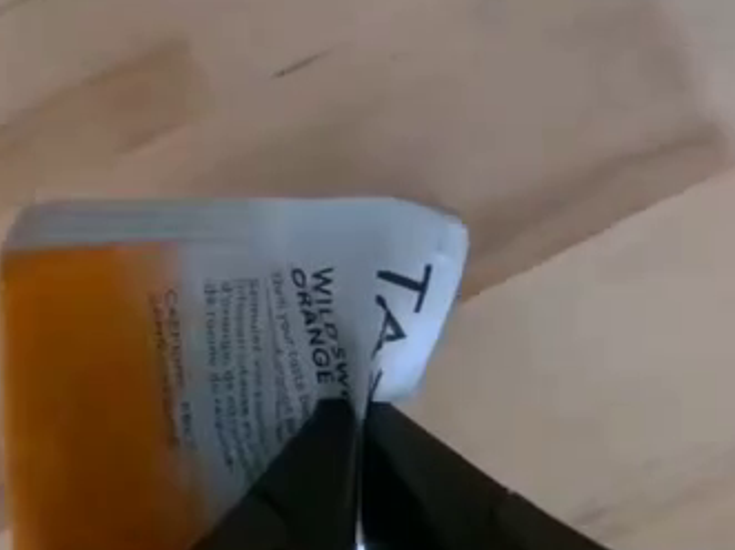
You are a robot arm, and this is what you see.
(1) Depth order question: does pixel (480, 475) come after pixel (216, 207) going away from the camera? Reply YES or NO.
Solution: NO.
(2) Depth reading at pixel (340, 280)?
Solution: Approximately 0.106 m.
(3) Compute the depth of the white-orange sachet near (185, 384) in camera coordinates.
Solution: Approximately 0.100 m.
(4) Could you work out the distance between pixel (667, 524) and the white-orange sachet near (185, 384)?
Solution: Approximately 0.078 m.
